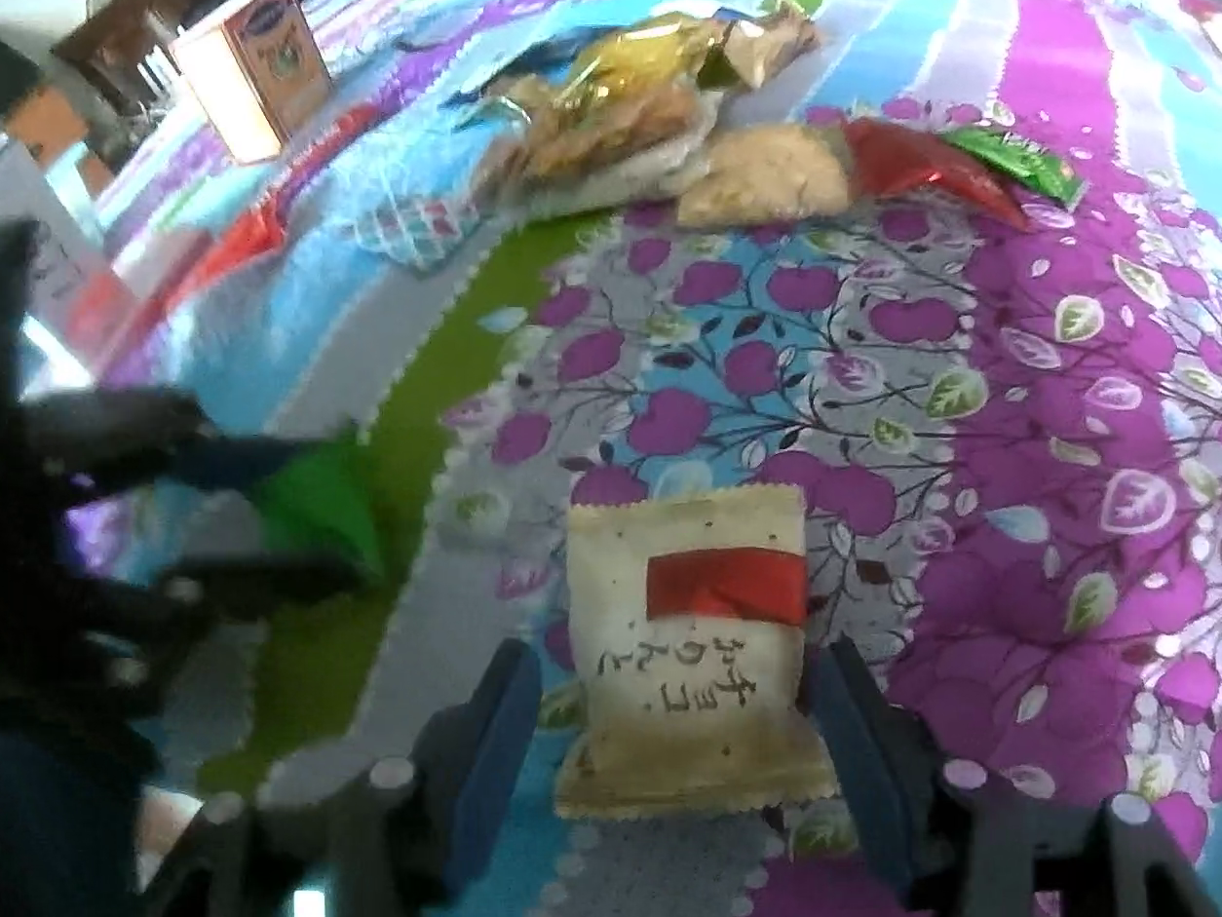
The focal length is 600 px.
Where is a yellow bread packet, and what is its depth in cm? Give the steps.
Pixel: (697, 722)
Endpoints: (577, 668), (803, 642)
Span in pixels = √((803 - 577)² + (668 - 642)²) = 227 px
Actual span ≈ 4.8 cm
Distance from the camera = focal length · actual span / span in pixels = 600 · 4.8 / 227 = 12.7 cm
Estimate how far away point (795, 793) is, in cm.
11.3
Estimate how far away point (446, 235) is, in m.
0.229
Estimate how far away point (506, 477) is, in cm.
16.6
